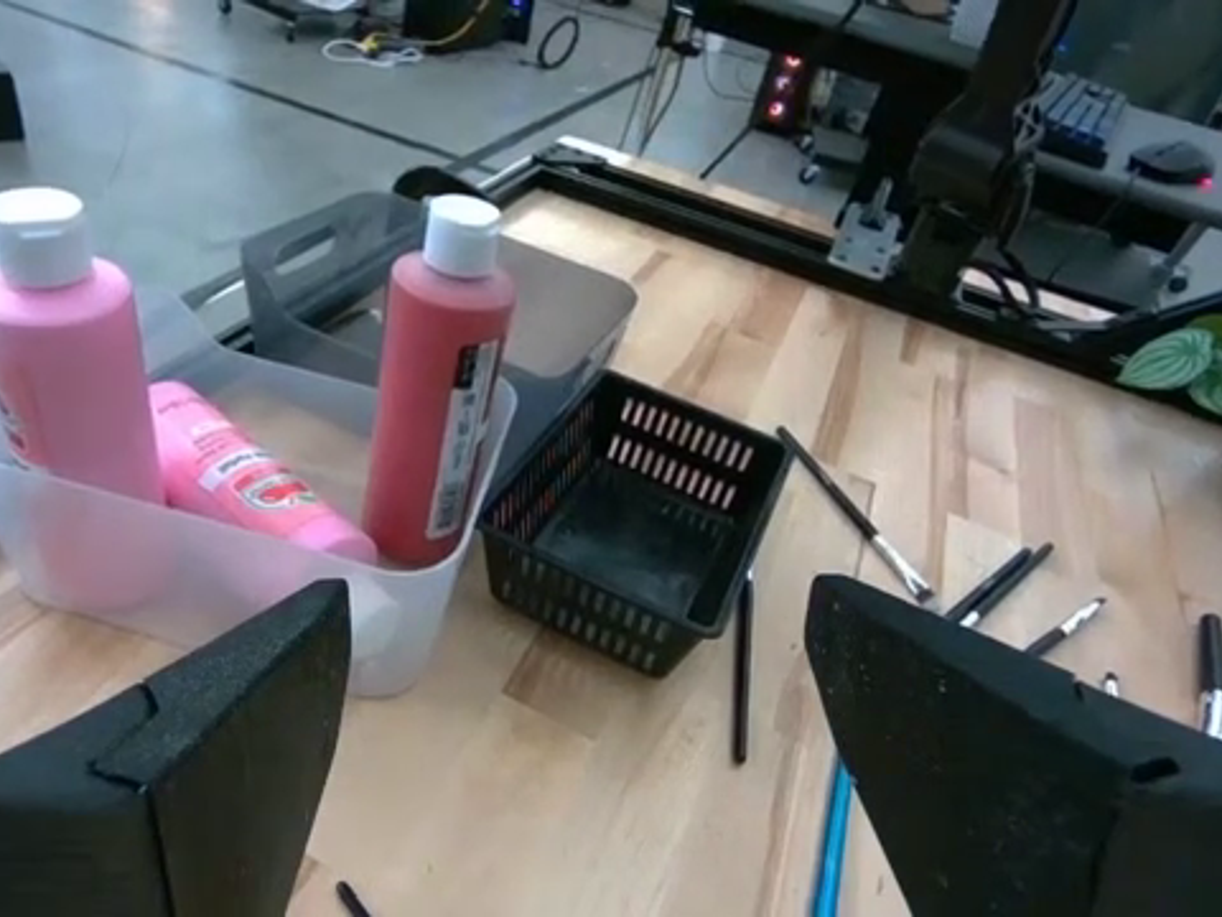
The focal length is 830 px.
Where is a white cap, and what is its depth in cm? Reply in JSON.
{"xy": [31, 215], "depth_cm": 24.8}
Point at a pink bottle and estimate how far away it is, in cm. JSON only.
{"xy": [451, 296], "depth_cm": 30.7}
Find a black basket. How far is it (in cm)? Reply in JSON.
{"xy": [627, 513], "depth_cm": 44.8}
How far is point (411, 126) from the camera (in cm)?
352.2
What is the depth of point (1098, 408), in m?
0.64
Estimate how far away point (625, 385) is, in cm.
44.9
